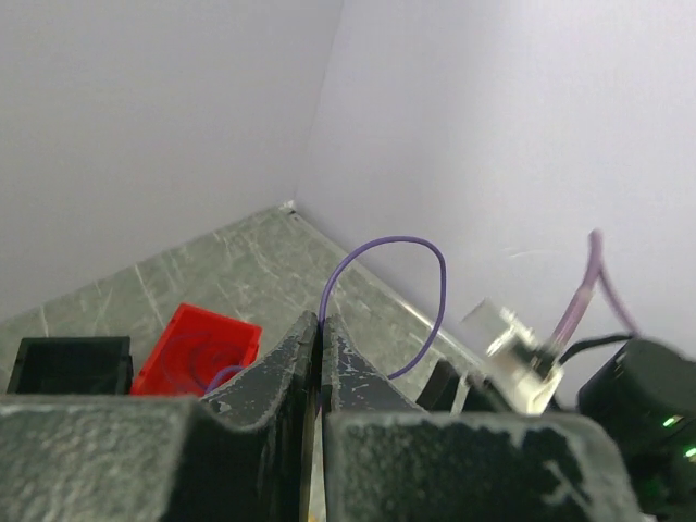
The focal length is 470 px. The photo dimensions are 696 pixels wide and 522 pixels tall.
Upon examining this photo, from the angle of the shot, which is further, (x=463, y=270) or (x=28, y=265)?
(x=463, y=270)

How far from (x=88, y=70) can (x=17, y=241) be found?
24.1 cm

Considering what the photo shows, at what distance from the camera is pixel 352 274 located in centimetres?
91.3

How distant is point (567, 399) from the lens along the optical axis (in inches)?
31.96

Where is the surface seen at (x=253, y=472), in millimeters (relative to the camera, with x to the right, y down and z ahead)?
(-10, 22, 49)

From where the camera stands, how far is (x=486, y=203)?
2.497 ft

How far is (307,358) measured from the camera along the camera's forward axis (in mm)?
103

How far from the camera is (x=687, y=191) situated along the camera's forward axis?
23.09 inches

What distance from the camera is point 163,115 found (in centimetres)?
65.1

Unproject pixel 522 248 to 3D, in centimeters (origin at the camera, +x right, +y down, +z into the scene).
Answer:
(27.9, -2.0, 75.2)

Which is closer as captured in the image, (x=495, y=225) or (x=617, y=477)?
(x=617, y=477)

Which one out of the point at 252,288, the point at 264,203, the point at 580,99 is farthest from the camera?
the point at 264,203

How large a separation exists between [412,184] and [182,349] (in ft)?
1.54

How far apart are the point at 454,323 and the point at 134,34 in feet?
2.27

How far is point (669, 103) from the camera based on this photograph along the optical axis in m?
0.56

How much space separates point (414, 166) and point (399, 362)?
0.34 m

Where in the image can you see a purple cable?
[405, 239]

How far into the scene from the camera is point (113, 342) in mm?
581
